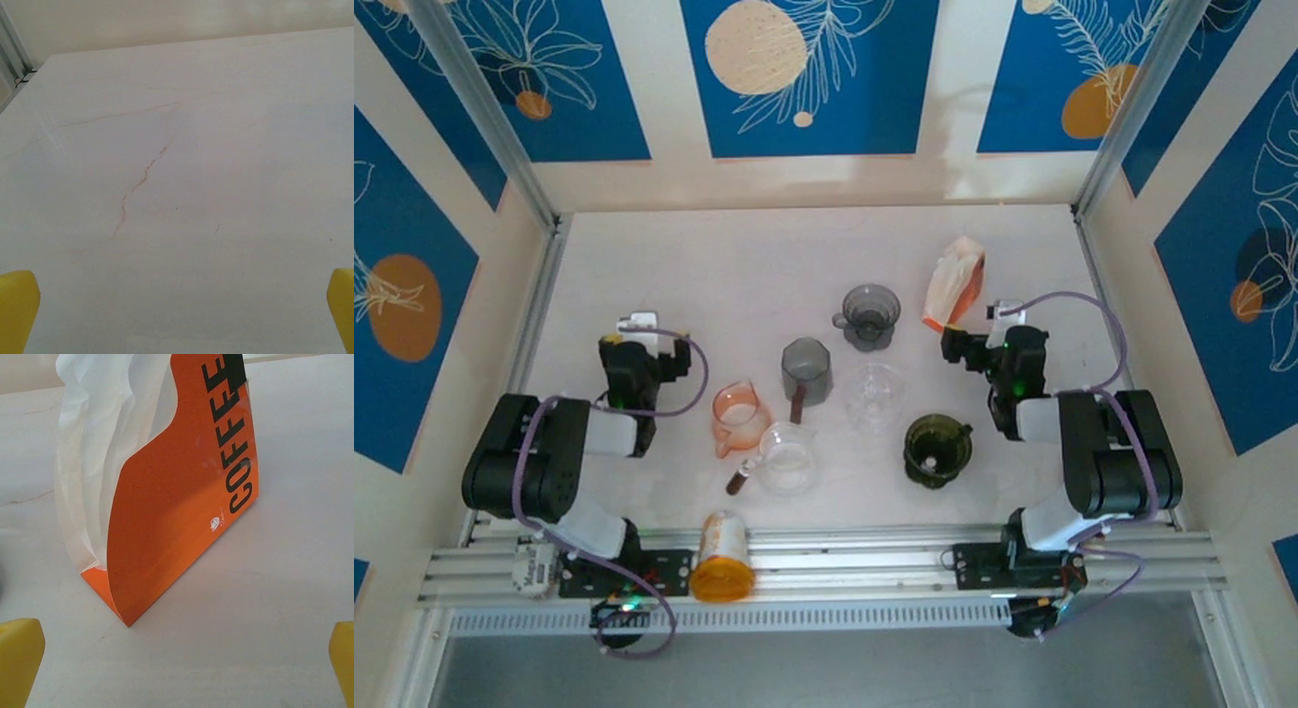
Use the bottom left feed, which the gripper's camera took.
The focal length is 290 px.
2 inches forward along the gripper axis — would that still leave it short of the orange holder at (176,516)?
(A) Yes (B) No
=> (A) Yes
